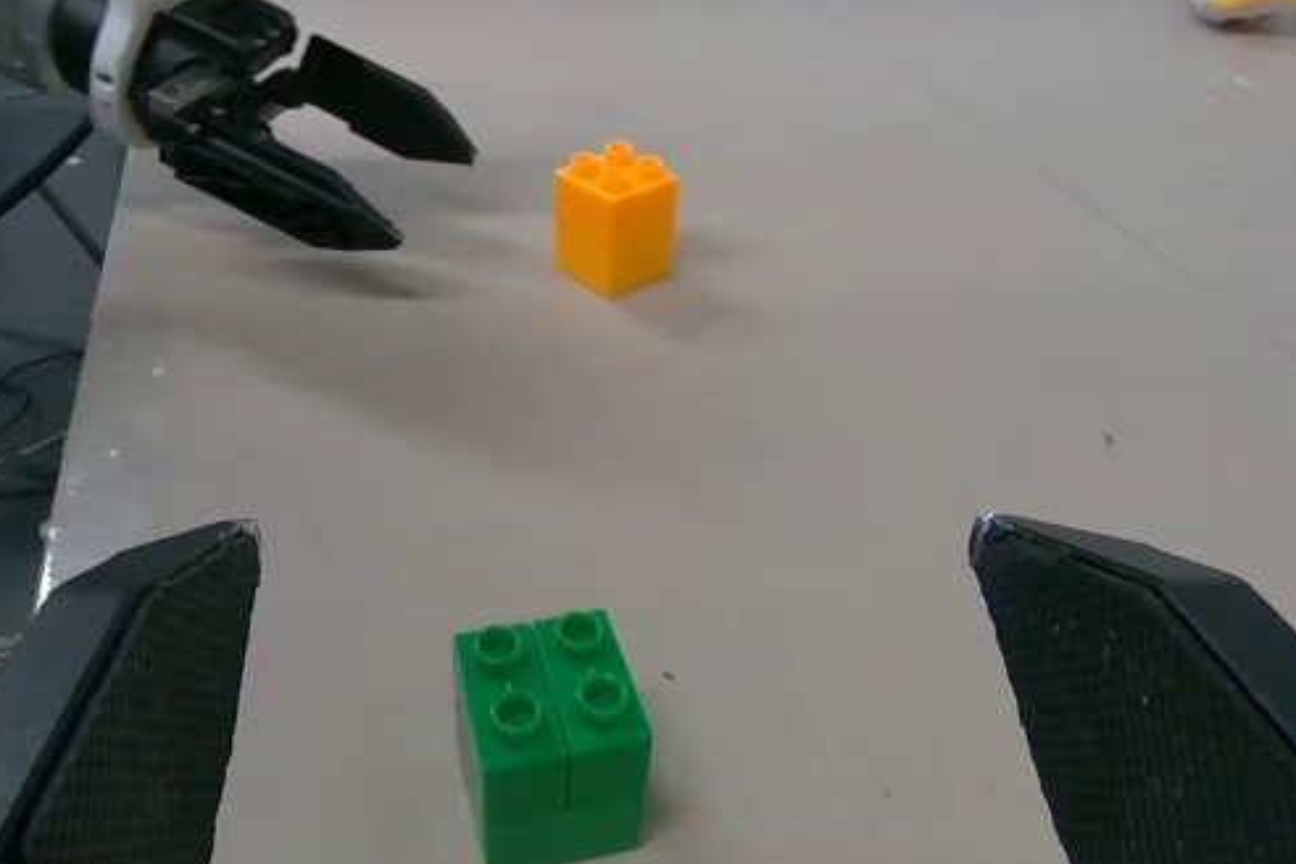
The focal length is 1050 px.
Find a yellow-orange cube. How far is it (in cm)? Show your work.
Position in the image: (617, 196)
Edges: (616, 143), (616, 293)
Span in the image = 293 - 143 = 150 px
Real span ≈ 5.1 cm
Depth = focal length × real span / span in the image = 1050 × 5.1 / 150 = 35.7 cm
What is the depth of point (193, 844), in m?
0.082
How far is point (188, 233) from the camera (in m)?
0.396
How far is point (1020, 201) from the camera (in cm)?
42.5
